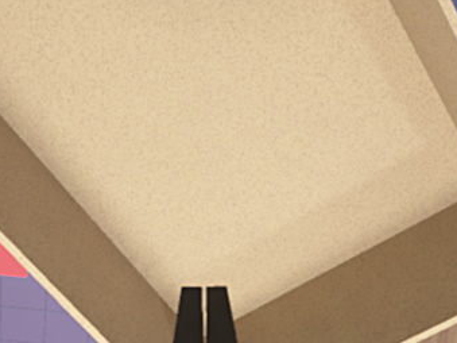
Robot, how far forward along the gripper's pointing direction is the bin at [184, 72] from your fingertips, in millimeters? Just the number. 179
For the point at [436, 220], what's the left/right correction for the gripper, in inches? 5.9 to the right
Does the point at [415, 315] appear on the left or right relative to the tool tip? right
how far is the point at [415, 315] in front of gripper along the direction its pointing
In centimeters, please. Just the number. 12.0
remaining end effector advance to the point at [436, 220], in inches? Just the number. 7.0
